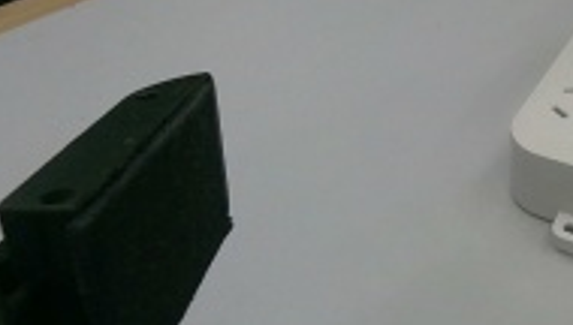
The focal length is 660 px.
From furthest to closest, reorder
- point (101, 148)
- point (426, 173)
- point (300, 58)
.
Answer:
point (300, 58) → point (426, 173) → point (101, 148)

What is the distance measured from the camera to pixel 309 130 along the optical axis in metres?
0.305

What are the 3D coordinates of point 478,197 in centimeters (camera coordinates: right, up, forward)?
(7.4, -1.4, 24.6)

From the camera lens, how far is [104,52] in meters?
0.418

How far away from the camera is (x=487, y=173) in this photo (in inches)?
9.97

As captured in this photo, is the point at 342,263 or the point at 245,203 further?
the point at 245,203

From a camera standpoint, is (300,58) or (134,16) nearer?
(300,58)

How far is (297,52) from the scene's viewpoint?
0.361 meters

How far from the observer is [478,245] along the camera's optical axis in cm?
22.9

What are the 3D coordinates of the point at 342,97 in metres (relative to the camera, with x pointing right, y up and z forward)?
(0.028, 0.032, 0.318)

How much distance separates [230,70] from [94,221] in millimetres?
293

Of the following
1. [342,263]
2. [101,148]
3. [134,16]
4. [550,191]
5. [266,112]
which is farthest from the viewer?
[134,16]

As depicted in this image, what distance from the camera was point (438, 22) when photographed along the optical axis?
13.65 inches

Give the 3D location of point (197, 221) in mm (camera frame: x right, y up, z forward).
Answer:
(-12, -9, 101)

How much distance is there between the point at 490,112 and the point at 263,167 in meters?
0.103

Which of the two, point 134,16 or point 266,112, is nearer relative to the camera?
point 266,112

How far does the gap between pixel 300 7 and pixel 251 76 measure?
7.1cm

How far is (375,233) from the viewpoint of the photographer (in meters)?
0.248

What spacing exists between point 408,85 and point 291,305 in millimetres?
129

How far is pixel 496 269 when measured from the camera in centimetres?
21.9

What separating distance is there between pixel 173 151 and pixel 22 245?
0.022 m

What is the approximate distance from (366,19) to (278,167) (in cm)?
12.2

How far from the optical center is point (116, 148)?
87 mm
